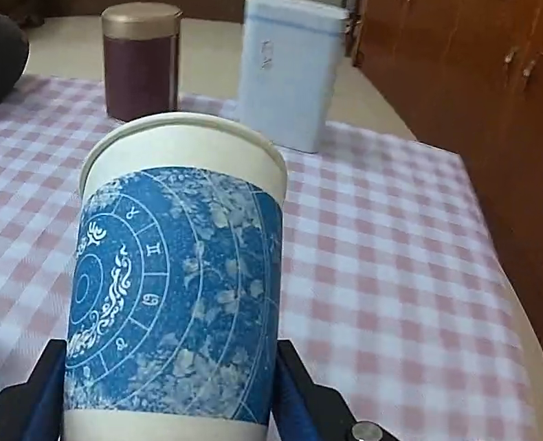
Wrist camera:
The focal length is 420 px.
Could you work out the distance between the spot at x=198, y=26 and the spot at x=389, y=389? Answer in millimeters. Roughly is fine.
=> 2423
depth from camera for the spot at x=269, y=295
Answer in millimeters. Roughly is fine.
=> 103
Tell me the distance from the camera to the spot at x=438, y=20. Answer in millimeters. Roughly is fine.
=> 1346
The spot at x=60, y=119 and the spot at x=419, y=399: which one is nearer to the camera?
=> spot at x=419, y=399
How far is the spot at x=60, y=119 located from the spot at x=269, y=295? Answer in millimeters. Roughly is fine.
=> 340
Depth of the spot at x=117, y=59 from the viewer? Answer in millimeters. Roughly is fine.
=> 331
